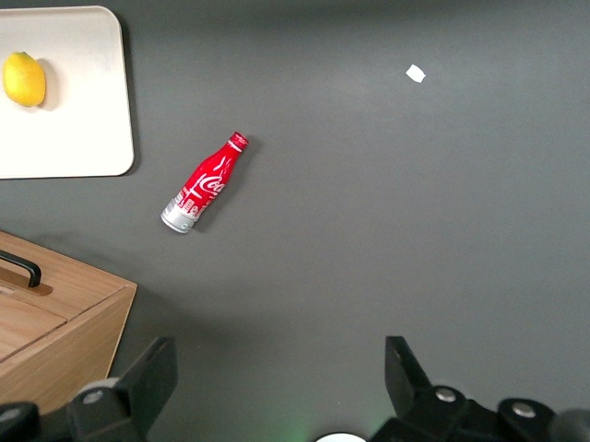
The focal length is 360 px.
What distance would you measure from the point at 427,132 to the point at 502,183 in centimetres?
15.7

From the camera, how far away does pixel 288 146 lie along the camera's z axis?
59.6 centimetres

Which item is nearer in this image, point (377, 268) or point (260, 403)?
point (377, 268)

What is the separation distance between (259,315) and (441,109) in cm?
47.2

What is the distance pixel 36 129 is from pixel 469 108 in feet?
2.396

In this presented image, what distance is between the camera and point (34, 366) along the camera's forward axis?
0.403m

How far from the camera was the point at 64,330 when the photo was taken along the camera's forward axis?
0.450m

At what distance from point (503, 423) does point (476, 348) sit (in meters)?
0.641

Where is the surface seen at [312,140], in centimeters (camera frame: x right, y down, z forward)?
(2.1, -13.5, 59.3)

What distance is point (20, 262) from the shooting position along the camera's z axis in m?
0.493

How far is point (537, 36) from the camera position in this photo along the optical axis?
559 millimetres

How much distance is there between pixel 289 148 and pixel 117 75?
31.0cm

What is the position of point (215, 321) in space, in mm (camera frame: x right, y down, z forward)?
(-153, 183, 647)

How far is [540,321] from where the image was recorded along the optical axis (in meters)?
0.632

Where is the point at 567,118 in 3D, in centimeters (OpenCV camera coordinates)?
(44.0, -17.0, 57.7)

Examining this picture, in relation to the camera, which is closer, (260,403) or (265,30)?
(265,30)

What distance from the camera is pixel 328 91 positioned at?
580 mm

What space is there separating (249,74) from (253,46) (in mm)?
44

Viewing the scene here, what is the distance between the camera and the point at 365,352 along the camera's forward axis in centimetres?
64.8

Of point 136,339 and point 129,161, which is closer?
point 129,161

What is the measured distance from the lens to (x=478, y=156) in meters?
0.589
